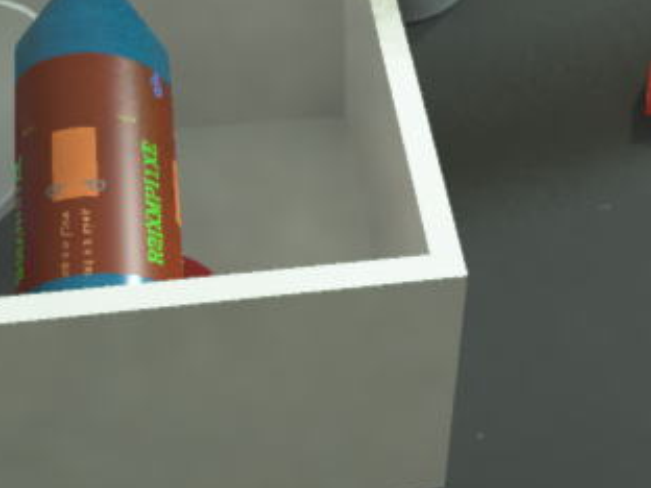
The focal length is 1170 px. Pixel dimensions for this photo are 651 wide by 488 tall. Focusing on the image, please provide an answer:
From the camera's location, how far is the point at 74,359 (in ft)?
1.584

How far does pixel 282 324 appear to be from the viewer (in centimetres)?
48.2

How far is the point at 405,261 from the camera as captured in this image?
18.83 inches

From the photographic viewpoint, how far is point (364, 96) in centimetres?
66.7
